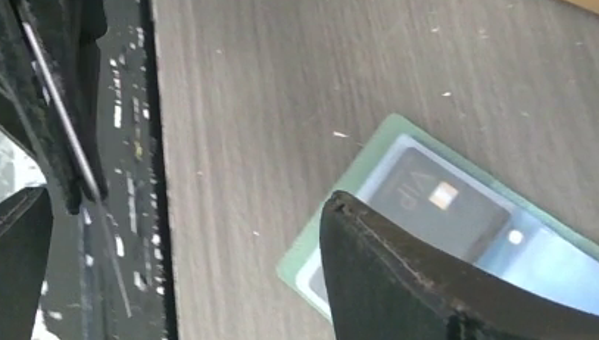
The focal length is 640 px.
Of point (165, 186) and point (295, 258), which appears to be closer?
point (295, 258)

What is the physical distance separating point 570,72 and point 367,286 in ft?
0.750

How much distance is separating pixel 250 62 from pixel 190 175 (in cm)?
7.8

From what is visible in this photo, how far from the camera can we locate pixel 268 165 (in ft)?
1.192

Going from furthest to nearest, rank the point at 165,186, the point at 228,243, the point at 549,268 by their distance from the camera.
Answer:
the point at 165,186 > the point at 228,243 > the point at 549,268

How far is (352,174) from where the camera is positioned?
33.6cm

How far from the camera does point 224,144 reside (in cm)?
37.8

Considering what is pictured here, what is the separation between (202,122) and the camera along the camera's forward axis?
0.387 metres

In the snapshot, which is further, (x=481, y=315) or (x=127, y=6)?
(x=127, y=6)

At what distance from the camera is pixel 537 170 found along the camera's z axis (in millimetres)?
305

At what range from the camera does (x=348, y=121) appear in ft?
1.138

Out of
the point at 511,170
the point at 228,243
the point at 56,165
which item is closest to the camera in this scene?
the point at 56,165

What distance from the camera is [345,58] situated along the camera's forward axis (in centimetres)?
35.3

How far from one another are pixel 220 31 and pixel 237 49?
19 mm

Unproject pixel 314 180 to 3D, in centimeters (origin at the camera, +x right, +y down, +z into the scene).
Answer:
(0.6, 0.5, 35.0)

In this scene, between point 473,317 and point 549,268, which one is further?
point 549,268

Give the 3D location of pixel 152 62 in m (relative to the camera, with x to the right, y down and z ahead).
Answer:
(-0.099, -0.072, 0.415)

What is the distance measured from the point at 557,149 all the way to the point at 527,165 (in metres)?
0.014

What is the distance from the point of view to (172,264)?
0.382 metres

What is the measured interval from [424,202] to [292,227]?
0.077 meters

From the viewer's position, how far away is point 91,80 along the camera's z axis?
22.5cm

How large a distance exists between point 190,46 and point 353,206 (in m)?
0.292

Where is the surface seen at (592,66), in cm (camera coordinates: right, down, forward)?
(12.7, -4.6, 30.2)
